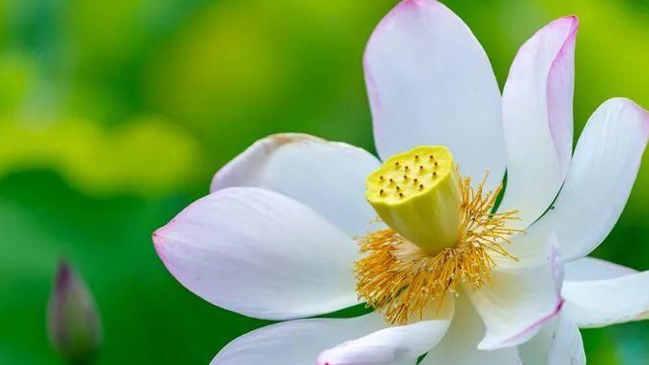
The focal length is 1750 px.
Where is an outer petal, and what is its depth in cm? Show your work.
Position in the image: (539, 117)
Edge pixels: (525, 223), (552, 22)
Span in the image = √((552 - 525)² + (223 - 22)²) = 203 px
Actual span ≈ 6.3 cm
Distance from the camera = focal length · actual span / span in the image = 1750 · 6.3 / 203 = 54.3 cm
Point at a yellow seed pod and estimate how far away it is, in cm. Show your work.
Position in the image: (419, 197)
Edge pixels: (396, 155), (447, 246)
Span in the image = √((447 - 396)² + (246 - 155)²) = 104 px
Actual span ≈ 3.3 cm
Distance from the camera = focal length · actual span / span in the image = 1750 · 3.3 / 104 = 55.5 cm
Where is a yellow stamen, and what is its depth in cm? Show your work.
Position in the image: (437, 270)
Edge pixels: (362, 297), (517, 212)
Span in the image = √((517 - 362)² + (297 - 212)²) = 177 px
Actual span ≈ 5.8 cm
Distance from the camera = focal length · actual span / span in the image = 1750 · 5.8 / 177 = 57.3 cm
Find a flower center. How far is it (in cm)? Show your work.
Position in the image: (428, 234)
Edge pixels: (391, 322), (451, 154)
Span in the image = √((451 - 391)² + (322 - 154)²) = 178 px
Actual span ≈ 5.8 cm
Distance from the camera = focal length · actual span / span in the image = 1750 · 5.8 / 178 = 57.0 cm
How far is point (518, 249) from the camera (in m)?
0.58
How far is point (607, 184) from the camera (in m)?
0.51
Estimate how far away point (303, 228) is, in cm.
55.9
